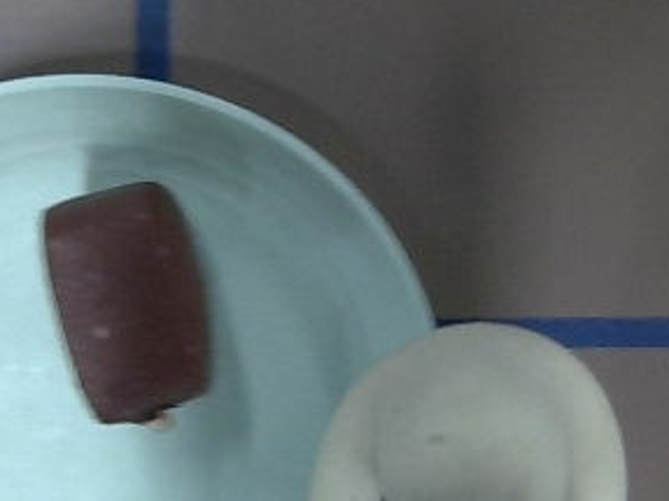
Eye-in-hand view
The spot at (127, 332) lies at roughly 28 centimetres from the camera.
The spot at (362, 273) lies at roughly 31 centimetres from the camera.
The spot at (187, 271) lies at roughly 29 centimetres from the camera.
The spot at (348, 203) lies at roughly 30 centimetres from the camera.
